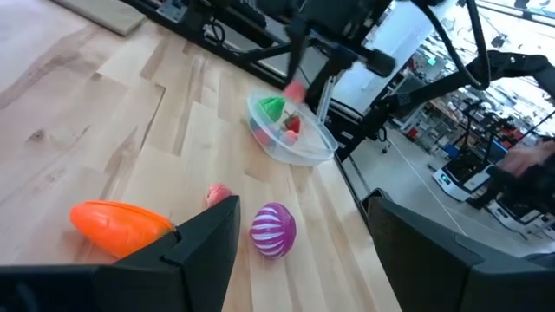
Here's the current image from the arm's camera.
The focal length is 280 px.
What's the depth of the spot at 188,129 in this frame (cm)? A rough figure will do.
Roughly 39 cm from the viewpoint.
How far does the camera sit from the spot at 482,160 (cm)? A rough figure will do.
Depth: 370 cm.
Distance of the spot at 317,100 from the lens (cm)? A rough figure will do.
Approximately 81 cm.
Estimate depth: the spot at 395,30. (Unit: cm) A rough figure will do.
348 cm.
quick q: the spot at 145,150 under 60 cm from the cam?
yes
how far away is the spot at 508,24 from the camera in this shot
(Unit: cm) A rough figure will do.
381 cm, roughly.
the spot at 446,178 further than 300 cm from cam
yes
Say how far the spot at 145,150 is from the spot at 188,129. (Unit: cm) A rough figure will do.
About 9 cm.
